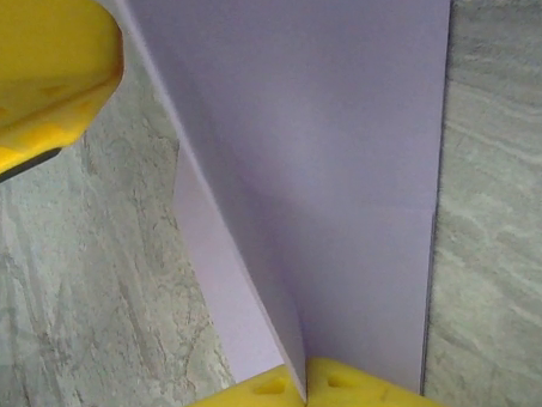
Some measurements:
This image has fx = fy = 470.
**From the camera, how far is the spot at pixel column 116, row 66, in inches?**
Its depth is about 4.0 in.

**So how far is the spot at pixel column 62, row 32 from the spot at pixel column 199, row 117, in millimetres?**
I get 41 mm.

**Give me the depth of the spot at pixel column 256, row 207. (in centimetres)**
Looks like 11.5 cm.

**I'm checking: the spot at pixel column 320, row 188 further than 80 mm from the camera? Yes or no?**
Yes.

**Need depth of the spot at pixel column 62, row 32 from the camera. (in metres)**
Roughly 0.095 m from the viewpoint.

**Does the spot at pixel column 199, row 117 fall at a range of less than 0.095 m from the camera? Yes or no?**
No.

